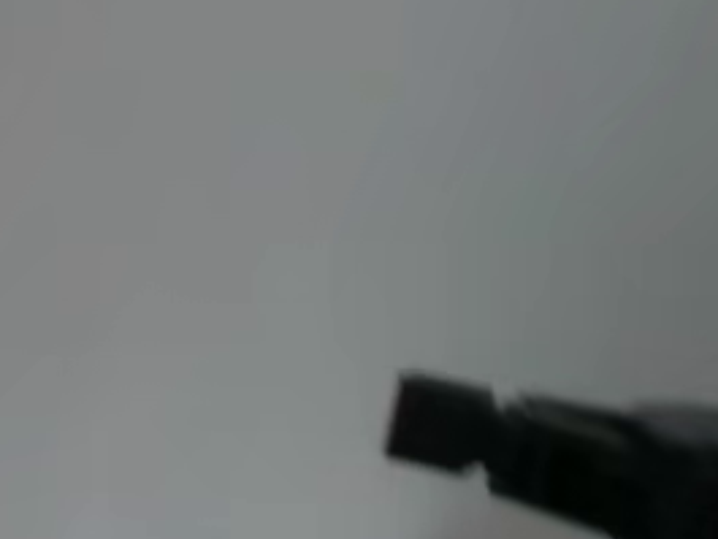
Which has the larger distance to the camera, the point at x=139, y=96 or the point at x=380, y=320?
The farther one is the point at x=380, y=320.

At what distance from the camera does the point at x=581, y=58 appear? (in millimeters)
That's 767 millimetres.

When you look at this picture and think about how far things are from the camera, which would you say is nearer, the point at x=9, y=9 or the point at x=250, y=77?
The point at x=9, y=9 is closer to the camera.

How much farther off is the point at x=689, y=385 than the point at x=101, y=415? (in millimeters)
Approximately 354 millimetres.

